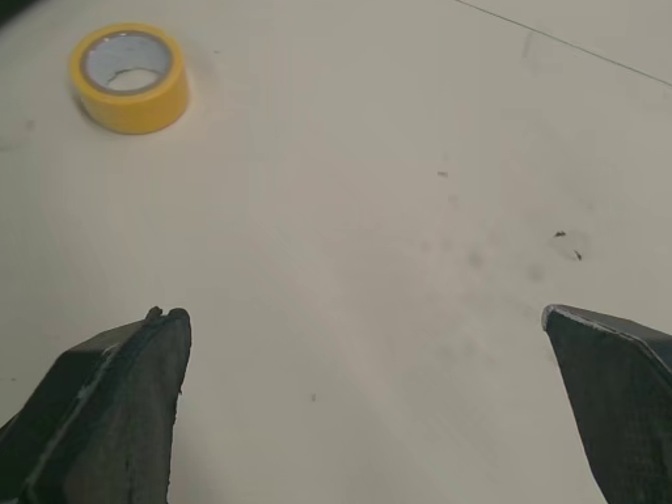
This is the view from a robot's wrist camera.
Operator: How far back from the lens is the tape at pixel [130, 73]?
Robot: 23.7 centimetres
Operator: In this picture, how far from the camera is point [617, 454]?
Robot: 7.6 centimetres
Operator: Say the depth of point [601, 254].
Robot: 22.1 centimetres
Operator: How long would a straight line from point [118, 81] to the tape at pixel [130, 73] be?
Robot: 0.7 centimetres
